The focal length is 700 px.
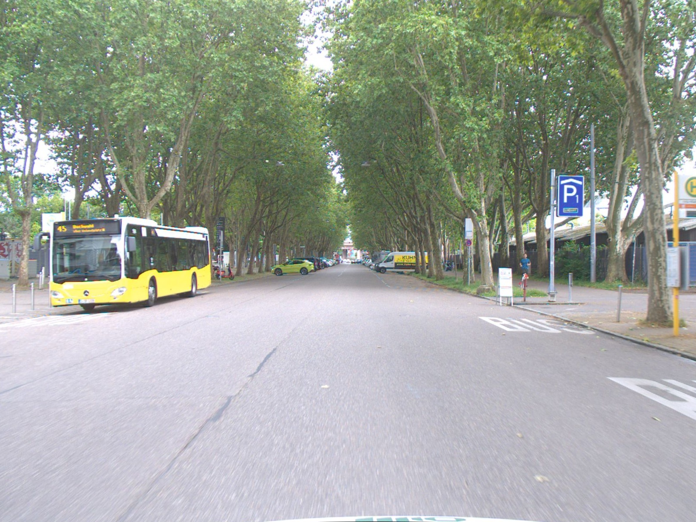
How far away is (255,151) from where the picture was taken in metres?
51.2

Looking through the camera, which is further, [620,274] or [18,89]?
[620,274]

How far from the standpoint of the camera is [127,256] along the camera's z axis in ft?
76.0

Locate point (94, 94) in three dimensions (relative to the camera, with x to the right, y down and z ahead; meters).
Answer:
(-14.15, -8.87, 39.78)

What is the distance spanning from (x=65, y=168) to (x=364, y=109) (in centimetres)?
2373

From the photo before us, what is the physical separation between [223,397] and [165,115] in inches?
1120

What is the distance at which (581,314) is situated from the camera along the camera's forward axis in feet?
69.6

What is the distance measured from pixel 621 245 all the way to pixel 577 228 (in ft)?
121

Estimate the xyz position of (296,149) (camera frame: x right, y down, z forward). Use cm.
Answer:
(-380, -775, 5143)

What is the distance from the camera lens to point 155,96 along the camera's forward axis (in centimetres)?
3362

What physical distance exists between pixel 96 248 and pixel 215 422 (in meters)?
18.1

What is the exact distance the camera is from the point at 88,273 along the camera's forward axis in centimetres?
2281

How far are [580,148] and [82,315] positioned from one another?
142 feet

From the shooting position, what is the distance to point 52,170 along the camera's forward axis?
2067 inches

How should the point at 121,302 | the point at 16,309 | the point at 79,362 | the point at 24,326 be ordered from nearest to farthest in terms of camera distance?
the point at 79,362 < the point at 24,326 < the point at 121,302 < the point at 16,309

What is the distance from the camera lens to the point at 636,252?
125ft

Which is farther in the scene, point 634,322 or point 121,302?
point 121,302

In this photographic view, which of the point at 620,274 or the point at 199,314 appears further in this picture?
the point at 620,274

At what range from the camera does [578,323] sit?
18.6 m

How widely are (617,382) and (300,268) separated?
67.3m

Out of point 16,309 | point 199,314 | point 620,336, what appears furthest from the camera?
point 16,309

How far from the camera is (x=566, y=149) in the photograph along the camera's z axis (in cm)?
4849

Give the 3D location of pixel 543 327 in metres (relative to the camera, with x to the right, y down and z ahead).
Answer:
(4.86, 1.57, 17.30)
